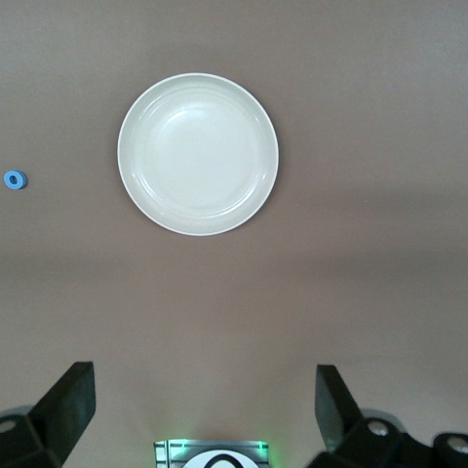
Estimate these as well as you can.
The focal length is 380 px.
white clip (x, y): not found
